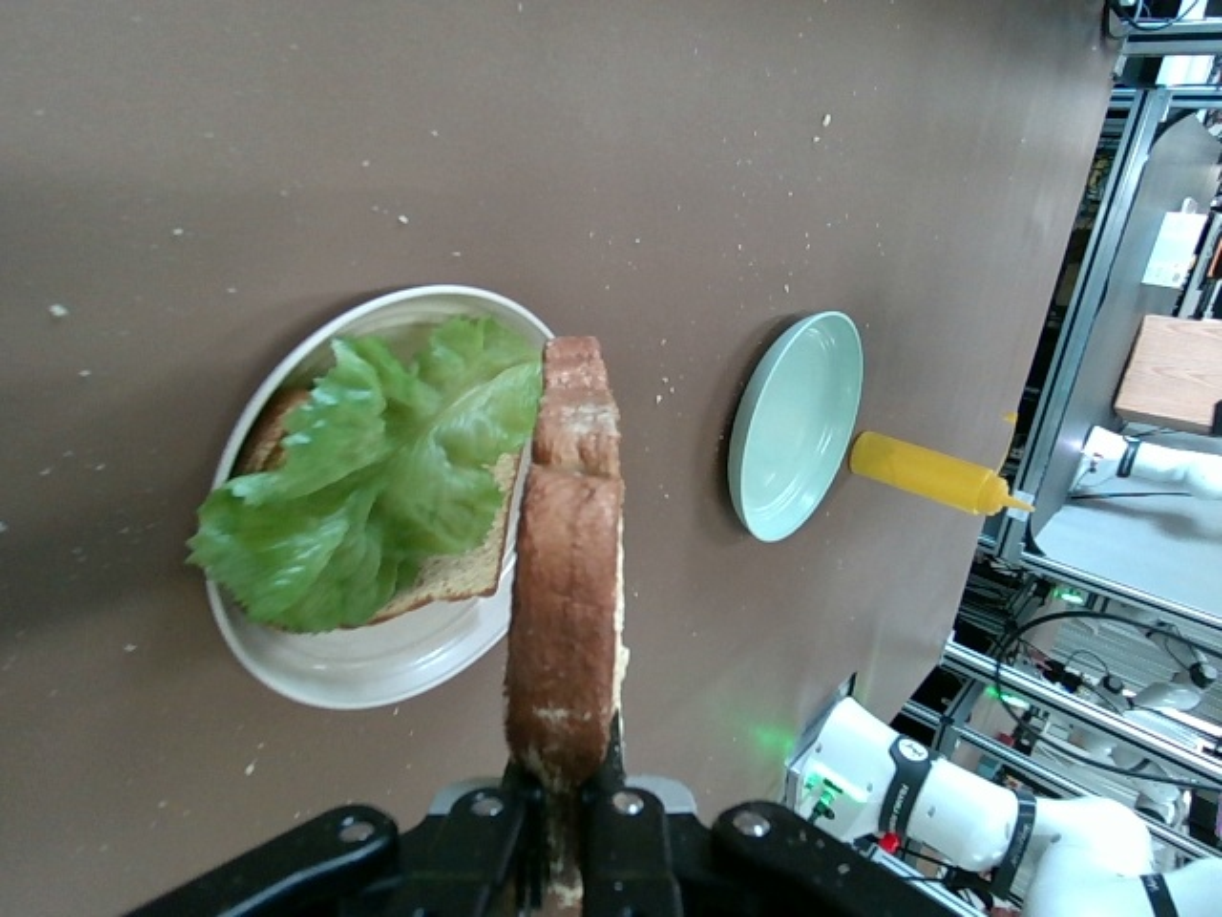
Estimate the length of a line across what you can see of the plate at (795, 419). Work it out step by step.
Actual size ≈ 19.8 cm
Opposite edges: (756, 538), (831, 311)
Size in the image = √((831 - 756)² + (538 - 311)²) = 239 px
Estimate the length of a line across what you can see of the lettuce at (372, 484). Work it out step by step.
Actual size ≈ 16.2 cm
Opposite edges: (262, 622), (501, 326)
Size in the image = √((501 - 262)² + (622 - 326)²) = 380 px
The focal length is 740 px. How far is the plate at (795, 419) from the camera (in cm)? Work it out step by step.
Depth = focal length · actual size / size in the image = 740 · 19.8 / 239 = 61.3 cm
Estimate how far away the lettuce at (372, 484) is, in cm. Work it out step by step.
Depth = focal length · actual size / size in the image = 740 · 16.2 / 380 = 31.5 cm
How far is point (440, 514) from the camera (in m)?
0.325
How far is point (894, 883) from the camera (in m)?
0.096
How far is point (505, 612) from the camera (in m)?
0.406
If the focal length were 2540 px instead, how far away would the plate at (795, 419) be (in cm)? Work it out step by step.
Depth = focal length · actual size / size in the image = 2540 · 19.8 / 239 = 210.4 cm
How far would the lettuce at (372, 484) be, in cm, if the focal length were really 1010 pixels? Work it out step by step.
Depth = focal length · actual size / size in the image = 1010 · 16.2 / 380 = 43.1 cm
